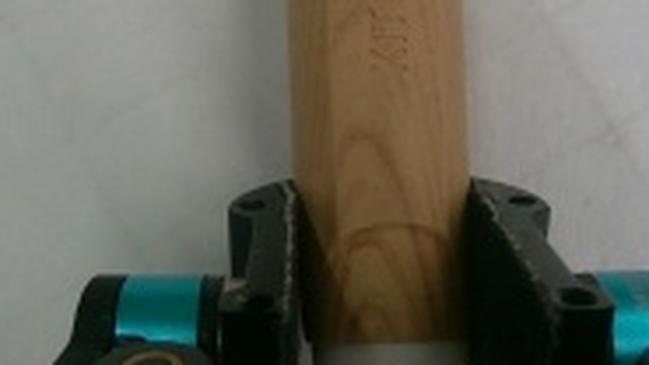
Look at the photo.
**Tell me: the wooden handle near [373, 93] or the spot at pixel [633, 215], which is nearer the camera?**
The wooden handle near [373, 93]

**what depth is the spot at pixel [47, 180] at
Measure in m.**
About 0.114 m

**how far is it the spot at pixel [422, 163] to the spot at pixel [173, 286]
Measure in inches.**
About 1.2 in

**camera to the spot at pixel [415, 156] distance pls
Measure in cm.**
About 8.6 cm

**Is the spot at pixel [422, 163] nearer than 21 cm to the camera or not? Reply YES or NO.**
YES

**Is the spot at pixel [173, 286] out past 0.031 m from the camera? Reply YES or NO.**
YES

